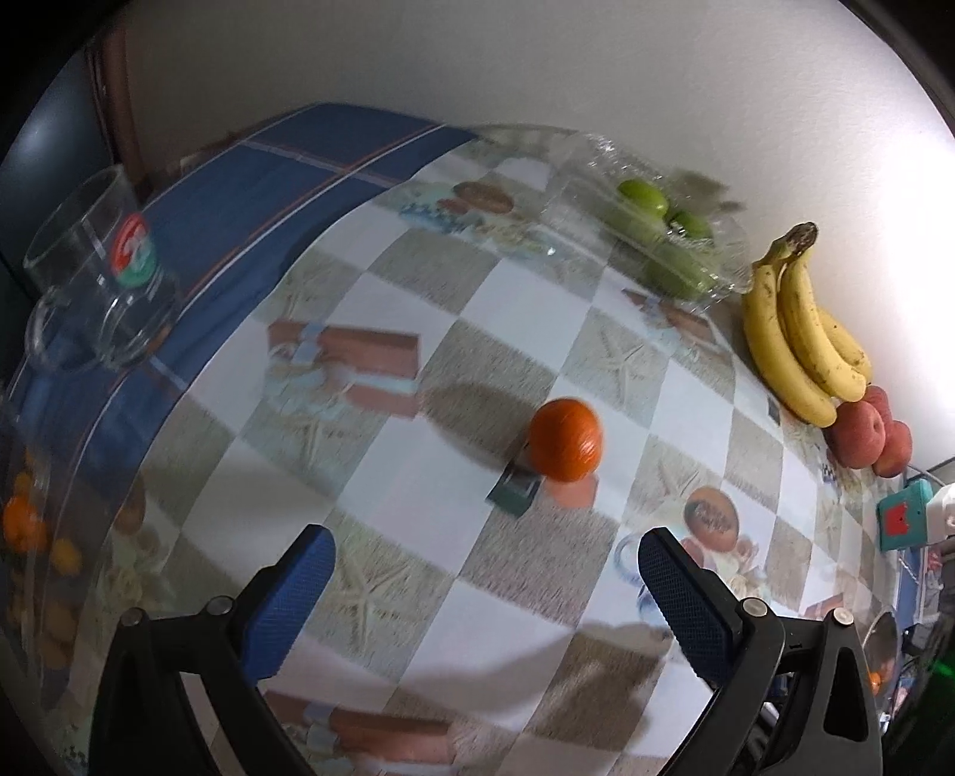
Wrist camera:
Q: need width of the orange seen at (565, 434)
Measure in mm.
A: 34
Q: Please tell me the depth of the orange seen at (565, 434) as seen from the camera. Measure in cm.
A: 15.7
